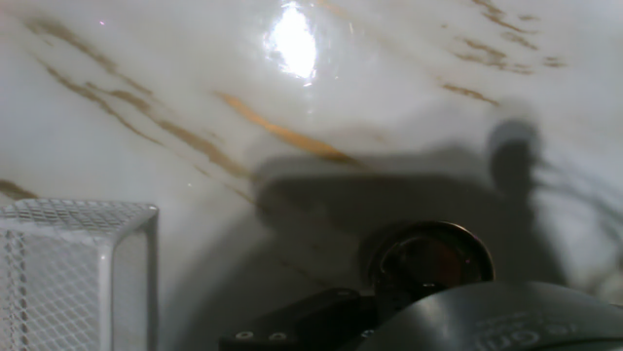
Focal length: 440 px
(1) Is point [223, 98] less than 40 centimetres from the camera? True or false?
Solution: True.
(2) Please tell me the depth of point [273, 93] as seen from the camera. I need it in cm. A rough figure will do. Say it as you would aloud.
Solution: Twenty centimetres.
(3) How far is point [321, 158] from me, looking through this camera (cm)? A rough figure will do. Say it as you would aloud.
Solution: Twenty-one centimetres.
